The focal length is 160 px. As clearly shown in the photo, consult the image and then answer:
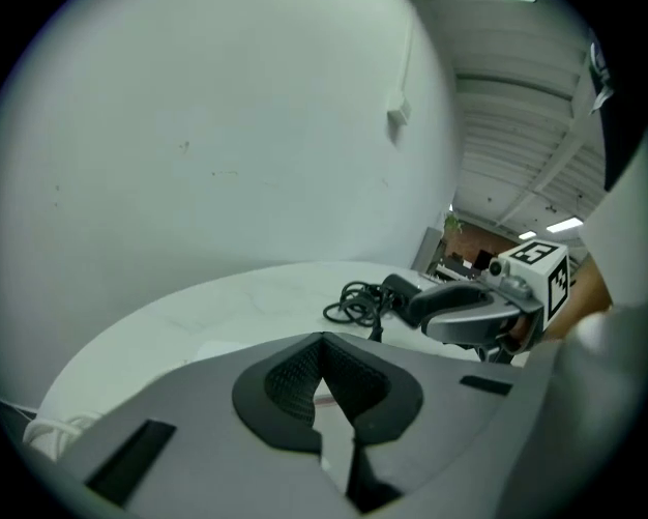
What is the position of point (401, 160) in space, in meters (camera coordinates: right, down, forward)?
(0.321, -0.410, 0.545)

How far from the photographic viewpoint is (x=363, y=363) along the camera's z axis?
0.07 metres

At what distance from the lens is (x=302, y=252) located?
42.6 cm

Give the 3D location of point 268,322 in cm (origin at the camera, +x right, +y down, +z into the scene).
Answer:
(-7.9, 9.1, 20.7)

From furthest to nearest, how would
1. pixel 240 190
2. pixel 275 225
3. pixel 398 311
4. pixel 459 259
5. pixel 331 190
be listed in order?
pixel 459 259, pixel 331 190, pixel 275 225, pixel 398 311, pixel 240 190

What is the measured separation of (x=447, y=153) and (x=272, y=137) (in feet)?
4.84

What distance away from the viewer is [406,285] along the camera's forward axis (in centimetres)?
31.5

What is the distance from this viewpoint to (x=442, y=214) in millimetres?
1421

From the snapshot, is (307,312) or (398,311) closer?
(307,312)

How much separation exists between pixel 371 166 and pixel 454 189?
2.04 m

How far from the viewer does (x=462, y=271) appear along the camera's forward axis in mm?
3060

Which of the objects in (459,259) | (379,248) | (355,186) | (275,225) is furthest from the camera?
(459,259)

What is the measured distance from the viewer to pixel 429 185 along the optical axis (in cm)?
87.2

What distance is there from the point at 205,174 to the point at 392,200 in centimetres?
66.1

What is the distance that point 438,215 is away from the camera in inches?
53.57

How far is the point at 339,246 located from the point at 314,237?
4.58 inches

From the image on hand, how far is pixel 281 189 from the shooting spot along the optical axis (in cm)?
31.0

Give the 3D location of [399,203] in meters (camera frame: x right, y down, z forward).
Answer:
(0.354, -0.263, 0.673)

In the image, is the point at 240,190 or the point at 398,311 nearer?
the point at 240,190

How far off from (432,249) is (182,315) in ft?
4.92

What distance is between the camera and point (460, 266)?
10.294 feet

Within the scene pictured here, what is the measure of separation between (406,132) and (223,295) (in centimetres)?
81.4

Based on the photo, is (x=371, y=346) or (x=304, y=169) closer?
(x=371, y=346)
